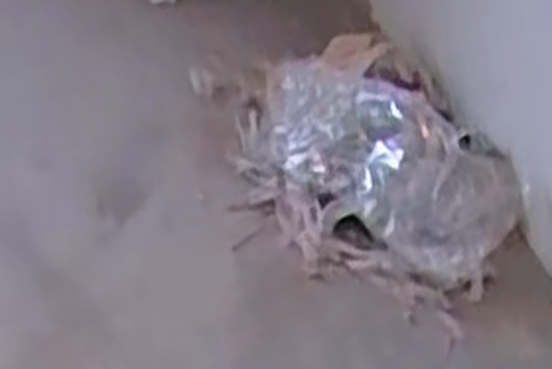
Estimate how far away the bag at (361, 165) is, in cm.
126.9
